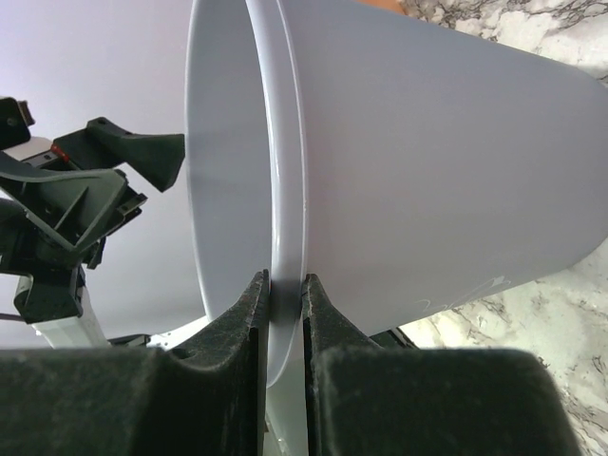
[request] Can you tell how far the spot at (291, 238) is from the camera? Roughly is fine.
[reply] approx. 14 cm
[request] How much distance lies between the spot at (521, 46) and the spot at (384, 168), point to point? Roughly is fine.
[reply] approx. 29 cm
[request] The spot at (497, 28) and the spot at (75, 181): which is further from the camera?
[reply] the spot at (497, 28)
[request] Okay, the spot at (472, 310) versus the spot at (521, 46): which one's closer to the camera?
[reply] the spot at (521, 46)
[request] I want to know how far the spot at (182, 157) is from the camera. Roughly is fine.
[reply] approx. 36 cm
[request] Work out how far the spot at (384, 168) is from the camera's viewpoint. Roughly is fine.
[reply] approx. 15 cm
